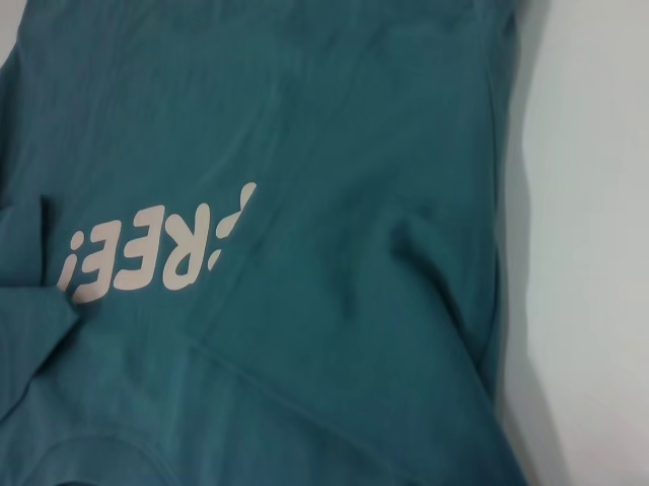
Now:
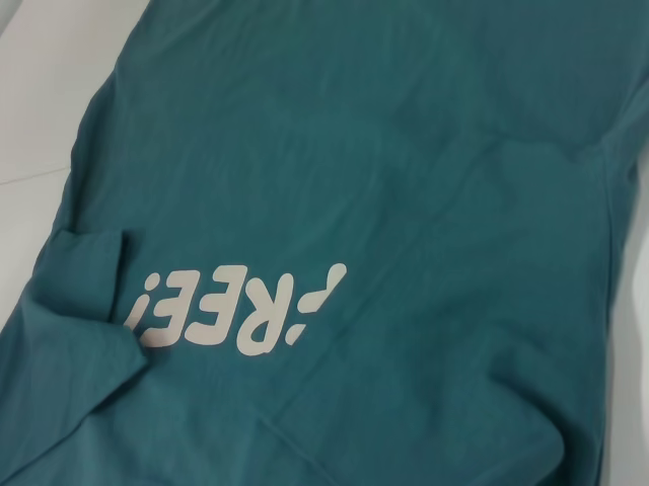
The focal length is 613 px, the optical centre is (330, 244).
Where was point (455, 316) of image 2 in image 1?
[358, 206]
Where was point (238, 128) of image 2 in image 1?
[140, 72]
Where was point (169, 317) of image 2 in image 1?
[97, 270]
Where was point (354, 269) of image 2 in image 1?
[263, 185]
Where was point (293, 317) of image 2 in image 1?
[213, 244]
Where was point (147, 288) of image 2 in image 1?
[73, 247]
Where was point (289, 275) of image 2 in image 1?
[205, 205]
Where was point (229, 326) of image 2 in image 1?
[154, 266]
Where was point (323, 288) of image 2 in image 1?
[238, 209]
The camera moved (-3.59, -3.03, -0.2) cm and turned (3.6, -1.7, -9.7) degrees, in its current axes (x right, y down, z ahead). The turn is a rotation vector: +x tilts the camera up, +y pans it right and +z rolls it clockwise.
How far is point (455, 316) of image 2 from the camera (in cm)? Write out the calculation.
Same point in image 1: (358, 206)
Lens distortion: small
Corrected for the turn = (358, 206) rotated by (-3.6, 1.7, 9.7) degrees = (379, 251)
Disparity in x = 379 - 455 = -76 px
Pixels from centre = 379 - 330 = 49 px
Depth = (focal length · move right - pixels from centre · move ahead) / disparity = (613 · (-3.59) - 49 · (-0.2)) / (-76) = (-2200.67 - (-9.8)) / (-76) = -2190.87 / (-76) = 28.8 cm
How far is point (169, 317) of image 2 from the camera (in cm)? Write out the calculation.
Same point in image 1: (97, 270)
Lens distortion: small
Corrected for the turn = (97, 270) rotated by (-3.6, 1.7, 9.7) degrees = (113, 270)
Disparity in x = 113 - 169 = -56 px
Pixels from centre = 113 - 330 = -217 px
Depth = (focal length · move right - pixels from centre · move ahead) / disparity = (613 · (-3.59) - (-217) · (-0.2)) / (-56) = (-2200.67 - 43.4) / (-56) = -2244.07 / (-56) = 40.1 cm
